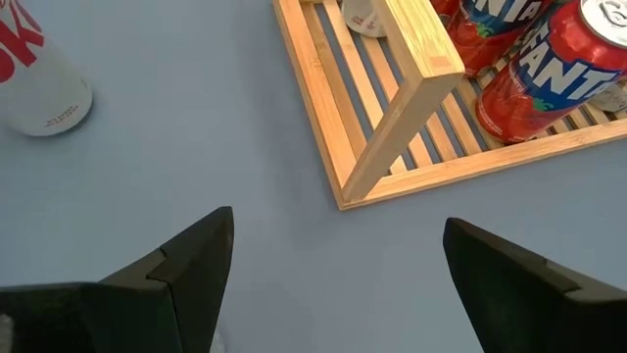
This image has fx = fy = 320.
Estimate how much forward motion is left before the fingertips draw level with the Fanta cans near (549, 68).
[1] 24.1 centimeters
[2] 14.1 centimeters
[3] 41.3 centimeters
[2] 14.1 centimeters
